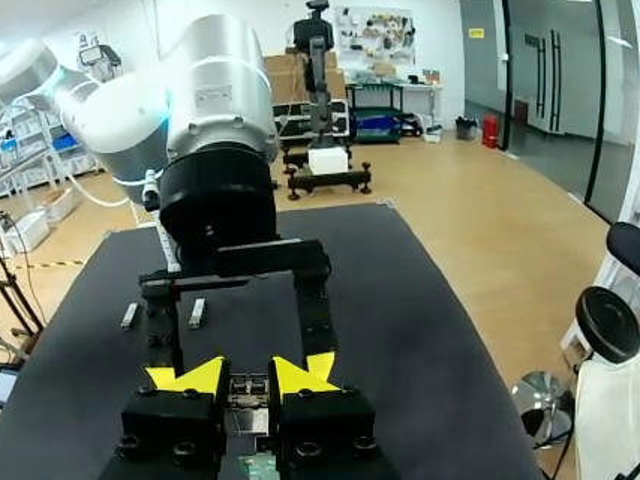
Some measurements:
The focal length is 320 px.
closer one? the spot at (87,444) / the spot at (478,87)
A. the spot at (478,87)
B. the spot at (87,444)
-> B.
depth from camera for the spot at (406,135)
A. 1.95 m
B. 3.85 m
-> B.
Tell me whether the spot at (408,356) is closer to the camera than the spot at (339,156).
A. No
B. Yes
-> B.
The spot at (60,173) closer than 2 m to the lens?
A. Yes
B. No
-> B.
What's the depth to the spot at (260,86)?
A. 0.53 m
B. 0.36 m
C. 0.25 m
-> C.
Estimate the true distance between the spot at (478,87) and the spot at (260,86).
A. 4.56 m
B. 9.37 m
-> A.
Based on this photo, what's the distance between the spot at (408,356) and the spot at (339,156)?
A. 0.65 m
B. 2.18 m
C. 1.19 m
D. 4.00 m
-> B.
